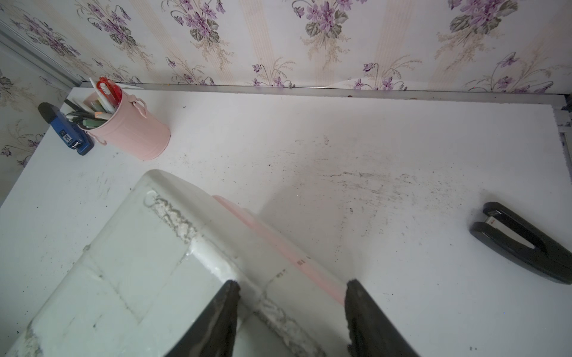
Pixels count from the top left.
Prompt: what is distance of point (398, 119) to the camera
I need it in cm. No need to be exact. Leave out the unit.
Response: 36

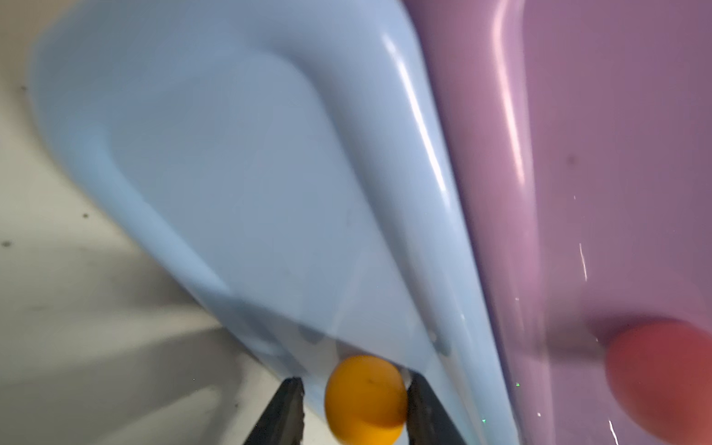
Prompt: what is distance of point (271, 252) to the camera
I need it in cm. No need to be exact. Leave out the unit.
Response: 7

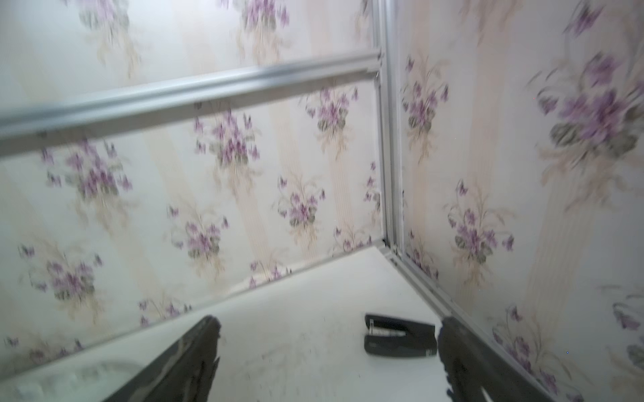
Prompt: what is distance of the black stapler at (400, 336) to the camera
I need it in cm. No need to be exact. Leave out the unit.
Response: 33

